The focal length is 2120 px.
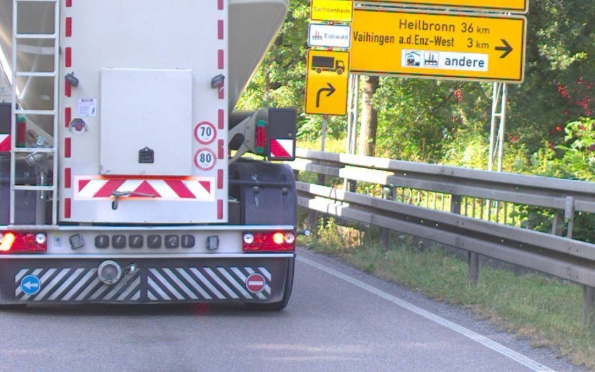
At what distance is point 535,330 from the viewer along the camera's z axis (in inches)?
627

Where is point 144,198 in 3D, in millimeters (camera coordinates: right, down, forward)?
(-1199, 93, 16645)

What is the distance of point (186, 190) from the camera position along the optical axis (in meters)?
16.7

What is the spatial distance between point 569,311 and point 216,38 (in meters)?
3.84

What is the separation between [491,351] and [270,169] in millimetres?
3254

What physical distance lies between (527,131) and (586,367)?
24.0 meters

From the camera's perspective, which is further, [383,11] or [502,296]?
[383,11]

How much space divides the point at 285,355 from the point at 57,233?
2.91 meters

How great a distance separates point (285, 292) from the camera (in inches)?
666

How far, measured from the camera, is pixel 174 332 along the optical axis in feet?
52.9

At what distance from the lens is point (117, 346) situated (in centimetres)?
1489

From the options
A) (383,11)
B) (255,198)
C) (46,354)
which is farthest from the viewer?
(383,11)

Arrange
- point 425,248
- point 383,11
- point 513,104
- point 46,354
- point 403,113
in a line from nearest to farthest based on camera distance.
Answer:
1. point 46,354
2. point 425,248
3. point 383,11
4. point 513,104
5. point 403,113

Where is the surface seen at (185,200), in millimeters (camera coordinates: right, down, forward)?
(-883, 113, 16723)

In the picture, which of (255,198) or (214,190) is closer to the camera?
(214,190)

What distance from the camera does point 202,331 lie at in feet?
52.5

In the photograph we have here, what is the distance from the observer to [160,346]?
14.9 m

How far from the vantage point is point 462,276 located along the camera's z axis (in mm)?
20437

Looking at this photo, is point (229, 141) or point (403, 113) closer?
point (229, 141)

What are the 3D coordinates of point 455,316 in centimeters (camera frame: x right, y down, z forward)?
(131, 107, 1761)

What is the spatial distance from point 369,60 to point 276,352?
1488 centimetres

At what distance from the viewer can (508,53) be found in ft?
104

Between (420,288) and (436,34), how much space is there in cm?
1184
